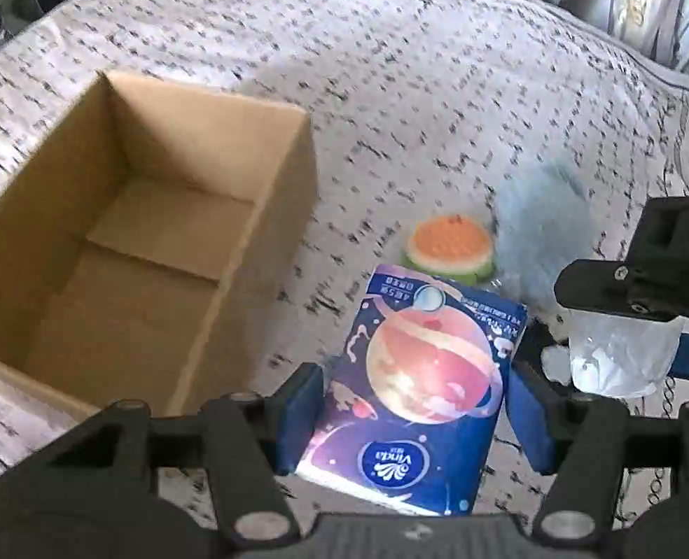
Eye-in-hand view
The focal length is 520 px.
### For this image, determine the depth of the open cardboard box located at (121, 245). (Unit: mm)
About 333 mm

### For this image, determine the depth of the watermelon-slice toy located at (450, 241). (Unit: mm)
About 335 mm

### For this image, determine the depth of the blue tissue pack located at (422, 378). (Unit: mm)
About 131 mm

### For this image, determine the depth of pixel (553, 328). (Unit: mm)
About 352 mm

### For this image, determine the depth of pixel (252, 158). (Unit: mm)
About 327 mm

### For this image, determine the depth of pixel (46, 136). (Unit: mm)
About 268 mm

